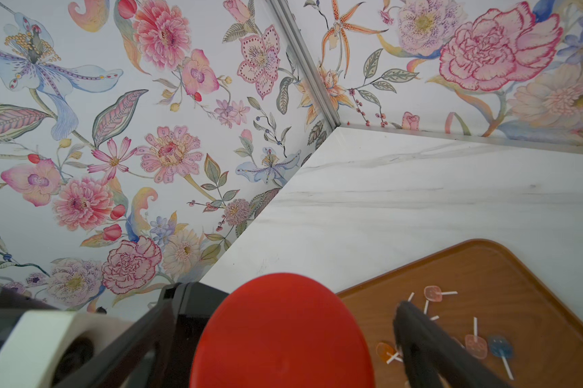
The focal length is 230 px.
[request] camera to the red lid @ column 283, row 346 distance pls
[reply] About 7.8 centimeters.
